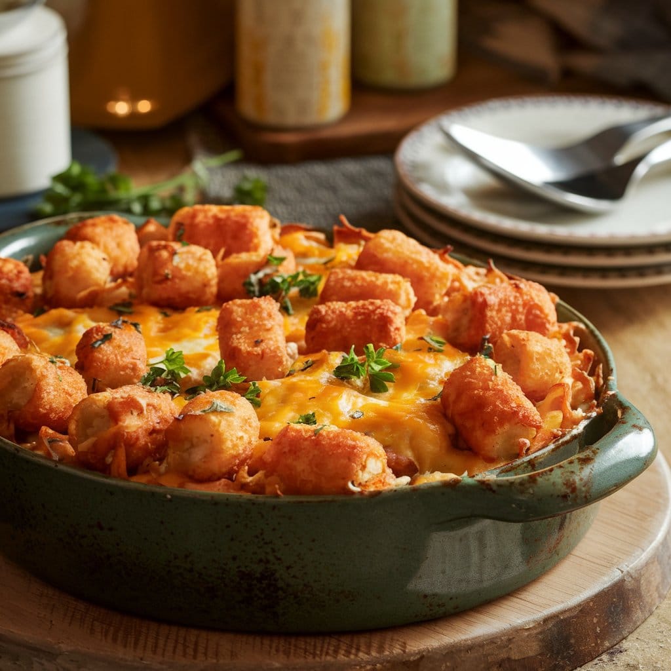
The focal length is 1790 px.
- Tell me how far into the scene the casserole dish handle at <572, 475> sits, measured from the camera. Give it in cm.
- Approximately 55.0 centimetres.
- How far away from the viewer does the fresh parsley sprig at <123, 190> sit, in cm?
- I'd say 89.2 centimetres.
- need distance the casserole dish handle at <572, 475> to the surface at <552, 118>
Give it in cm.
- I get 44.6 centimetres.
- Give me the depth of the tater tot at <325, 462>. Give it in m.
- Its depth is about 0.545 metres.
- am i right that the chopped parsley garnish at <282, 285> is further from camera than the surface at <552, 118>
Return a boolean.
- False
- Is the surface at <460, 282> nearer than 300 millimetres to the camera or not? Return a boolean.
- False
